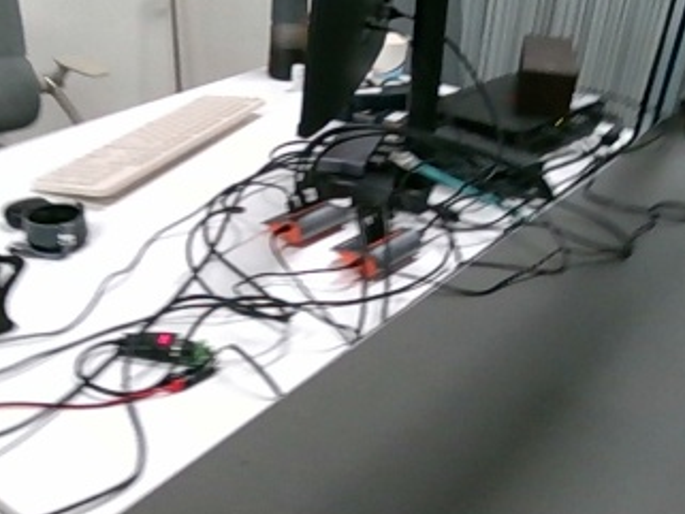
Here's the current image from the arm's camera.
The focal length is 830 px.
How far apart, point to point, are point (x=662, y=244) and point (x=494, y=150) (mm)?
242 mm.

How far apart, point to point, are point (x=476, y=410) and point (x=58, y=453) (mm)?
360 mm.

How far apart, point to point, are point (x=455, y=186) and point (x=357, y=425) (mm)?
465 mm.

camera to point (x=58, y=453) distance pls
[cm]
65.0 cm.

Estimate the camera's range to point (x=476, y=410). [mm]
729 mm.

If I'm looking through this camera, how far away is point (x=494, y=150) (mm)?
1117 mm.

